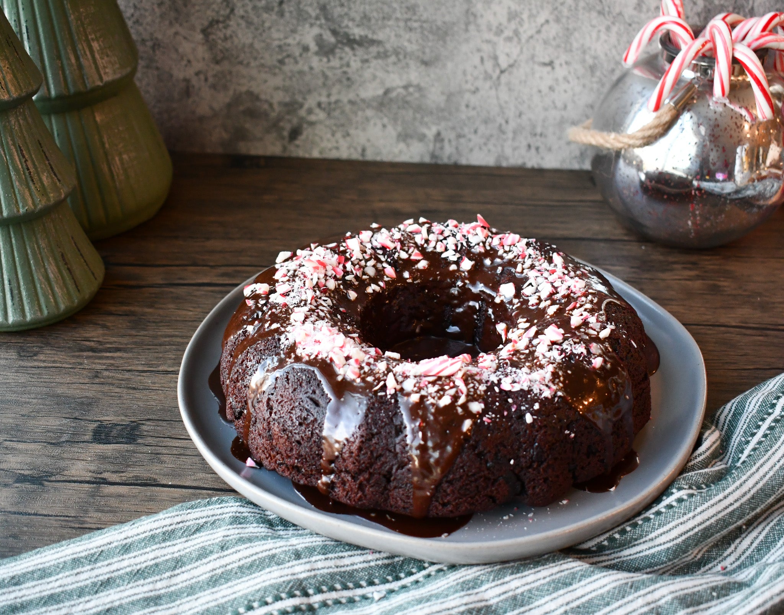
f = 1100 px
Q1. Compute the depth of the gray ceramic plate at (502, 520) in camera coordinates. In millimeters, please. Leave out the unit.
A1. 609

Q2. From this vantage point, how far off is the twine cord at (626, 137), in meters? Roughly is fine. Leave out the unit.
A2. 0.82

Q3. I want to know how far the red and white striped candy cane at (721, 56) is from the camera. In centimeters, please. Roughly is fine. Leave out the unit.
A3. 77

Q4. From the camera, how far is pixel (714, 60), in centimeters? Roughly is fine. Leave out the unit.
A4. 78

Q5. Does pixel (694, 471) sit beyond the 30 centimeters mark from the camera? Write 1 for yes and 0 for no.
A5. 1

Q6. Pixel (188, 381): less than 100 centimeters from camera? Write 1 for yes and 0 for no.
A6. 1

